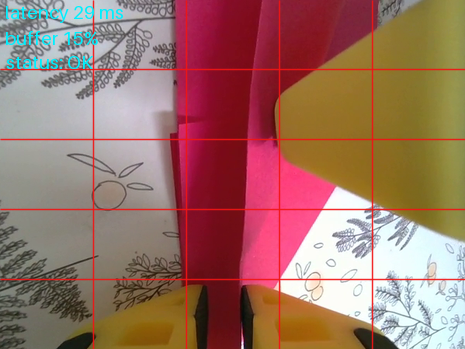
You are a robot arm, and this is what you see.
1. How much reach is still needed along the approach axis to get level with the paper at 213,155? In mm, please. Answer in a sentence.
The approach-axis offset between the TCP and the paper at 213,155 is 18 millimetres.
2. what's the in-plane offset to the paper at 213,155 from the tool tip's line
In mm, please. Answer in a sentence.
In the wrist camera view, aligning the jaws with the paper at 213,155 takes a move of 4 millimetres left and 40 millimetres up.
